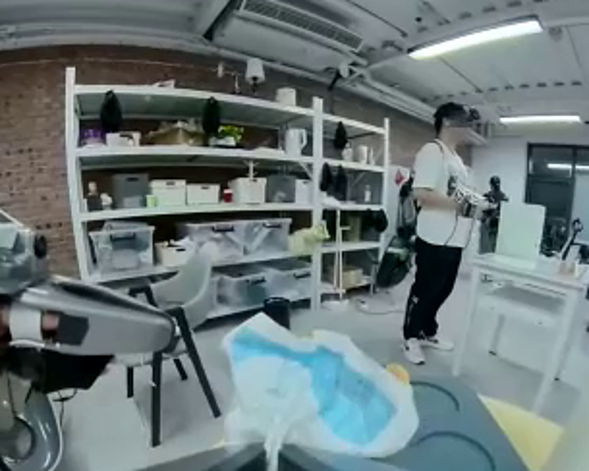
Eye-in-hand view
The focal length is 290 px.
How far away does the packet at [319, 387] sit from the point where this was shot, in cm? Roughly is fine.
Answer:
10 cm.
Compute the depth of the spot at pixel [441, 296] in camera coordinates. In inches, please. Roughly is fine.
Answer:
74 in.
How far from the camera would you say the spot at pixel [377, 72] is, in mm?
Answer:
3841 mm.
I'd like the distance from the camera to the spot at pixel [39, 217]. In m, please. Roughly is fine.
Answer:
2.02 m.
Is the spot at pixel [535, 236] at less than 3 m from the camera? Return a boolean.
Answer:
True
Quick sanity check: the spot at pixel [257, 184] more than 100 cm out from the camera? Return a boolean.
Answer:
True
